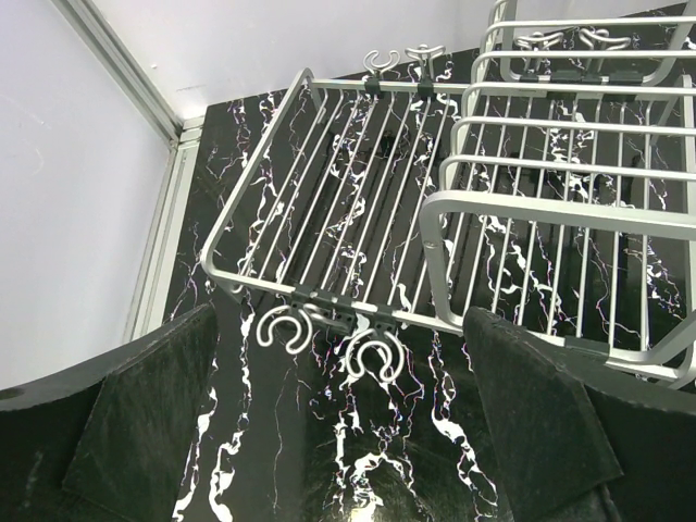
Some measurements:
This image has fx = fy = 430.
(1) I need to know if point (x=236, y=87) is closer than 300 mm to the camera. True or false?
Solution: false
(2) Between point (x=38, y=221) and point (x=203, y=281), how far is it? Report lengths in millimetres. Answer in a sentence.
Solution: Point (x=38, y=221) lies at a distance from point (x=203, y=281) of about 186 mm.
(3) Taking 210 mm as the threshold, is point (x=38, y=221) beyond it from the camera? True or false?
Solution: true
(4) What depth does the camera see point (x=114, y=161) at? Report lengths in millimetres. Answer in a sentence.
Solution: Point (x=114, y=161) lies at roughly 587 mm from the camera.
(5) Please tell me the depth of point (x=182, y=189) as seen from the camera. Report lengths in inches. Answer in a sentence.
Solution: From the viewpoint of this photo, point (x=182, y=189) is 25 in away.
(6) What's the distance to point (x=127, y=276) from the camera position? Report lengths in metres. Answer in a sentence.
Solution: Point (x=127, y=276) has a depth from the camera of 0.59 m.
